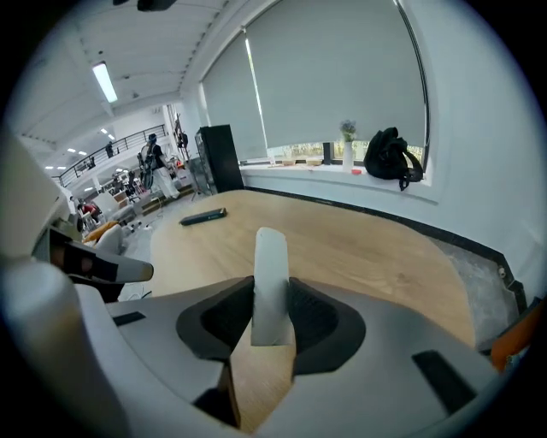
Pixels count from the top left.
Point to the table, then give the depth in meters. (x=377, y=248), 0.20 m
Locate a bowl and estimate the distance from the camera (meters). I don't see any bowl in this image.
